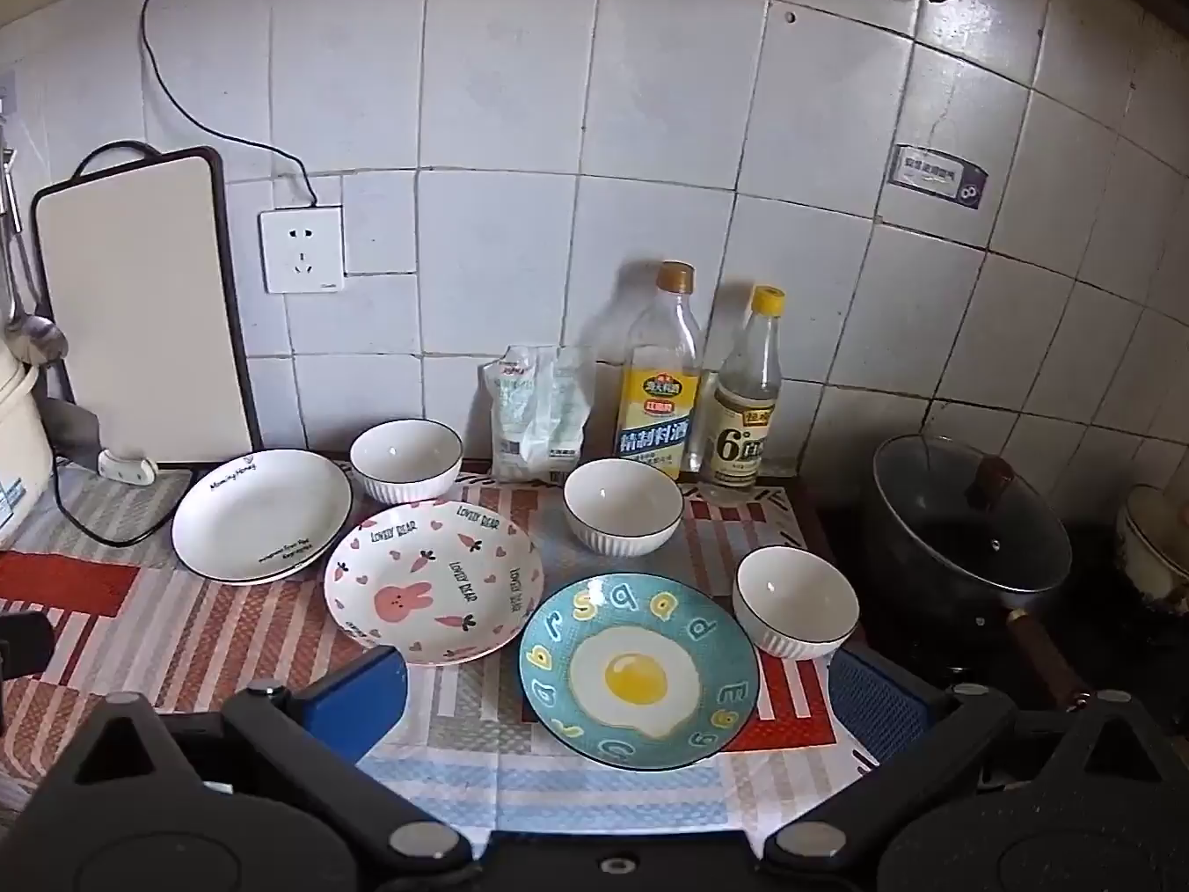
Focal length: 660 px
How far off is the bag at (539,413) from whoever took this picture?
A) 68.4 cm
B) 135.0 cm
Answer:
A
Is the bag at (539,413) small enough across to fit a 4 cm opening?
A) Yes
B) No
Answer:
B
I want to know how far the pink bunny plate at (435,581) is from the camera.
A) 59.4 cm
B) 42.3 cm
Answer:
A
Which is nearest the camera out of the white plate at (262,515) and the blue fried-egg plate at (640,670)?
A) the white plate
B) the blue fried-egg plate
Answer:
B
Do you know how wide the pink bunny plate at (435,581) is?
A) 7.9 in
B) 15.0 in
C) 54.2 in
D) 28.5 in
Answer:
A
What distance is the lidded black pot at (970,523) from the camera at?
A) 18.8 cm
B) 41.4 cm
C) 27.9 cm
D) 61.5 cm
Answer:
D
